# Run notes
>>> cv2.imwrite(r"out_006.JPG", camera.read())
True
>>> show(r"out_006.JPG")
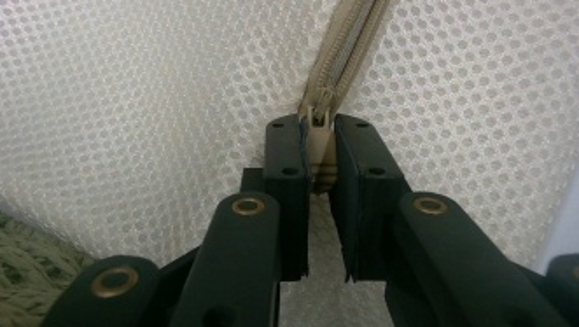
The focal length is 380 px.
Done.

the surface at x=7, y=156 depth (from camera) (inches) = 5.1
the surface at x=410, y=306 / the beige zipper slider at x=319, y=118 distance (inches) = 2.2
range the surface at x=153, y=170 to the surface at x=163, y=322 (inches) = 2.8
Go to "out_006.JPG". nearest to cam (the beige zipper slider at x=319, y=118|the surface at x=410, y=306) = surface at x=410, y=306
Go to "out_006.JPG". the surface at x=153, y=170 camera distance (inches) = 4.8
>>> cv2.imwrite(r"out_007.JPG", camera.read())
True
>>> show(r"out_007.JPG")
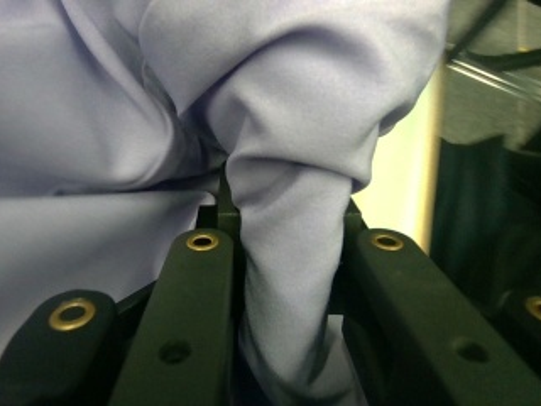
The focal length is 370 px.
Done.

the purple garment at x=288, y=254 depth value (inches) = 3.0
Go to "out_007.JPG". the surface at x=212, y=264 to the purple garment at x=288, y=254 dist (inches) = 0.6
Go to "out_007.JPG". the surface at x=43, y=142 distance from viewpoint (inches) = 4.5
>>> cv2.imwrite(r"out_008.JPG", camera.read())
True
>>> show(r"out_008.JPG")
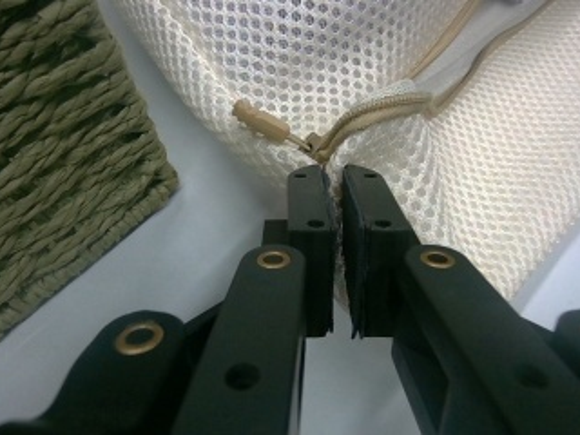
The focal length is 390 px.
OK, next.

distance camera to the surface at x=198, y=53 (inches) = 4.3
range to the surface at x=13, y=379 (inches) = 4.4
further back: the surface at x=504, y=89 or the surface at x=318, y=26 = surface at x=504, y=89
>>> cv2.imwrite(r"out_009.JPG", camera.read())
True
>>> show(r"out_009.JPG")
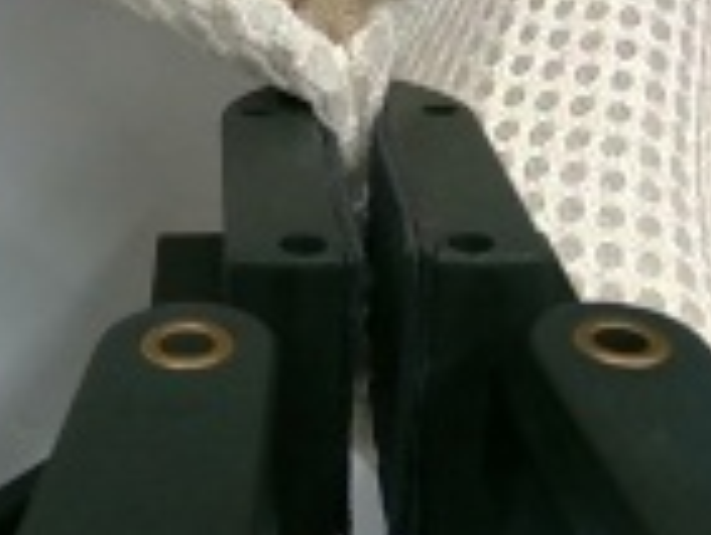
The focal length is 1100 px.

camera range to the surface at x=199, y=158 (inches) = 6.0
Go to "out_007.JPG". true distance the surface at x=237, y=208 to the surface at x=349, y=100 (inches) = 1.3
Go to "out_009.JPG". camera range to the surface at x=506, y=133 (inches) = 4.6
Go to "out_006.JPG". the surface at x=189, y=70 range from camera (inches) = 5.1
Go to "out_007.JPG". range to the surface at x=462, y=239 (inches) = 11.4
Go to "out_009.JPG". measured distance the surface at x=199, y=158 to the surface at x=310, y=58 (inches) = 2.3
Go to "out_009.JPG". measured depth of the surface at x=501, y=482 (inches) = 3.3
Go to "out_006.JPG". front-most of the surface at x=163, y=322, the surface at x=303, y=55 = surface at x=163, y=322
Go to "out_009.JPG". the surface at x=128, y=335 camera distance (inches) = 3.0
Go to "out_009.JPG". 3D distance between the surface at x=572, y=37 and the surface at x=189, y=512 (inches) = 3.1
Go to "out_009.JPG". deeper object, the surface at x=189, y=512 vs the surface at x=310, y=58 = surface at x=310, y=58
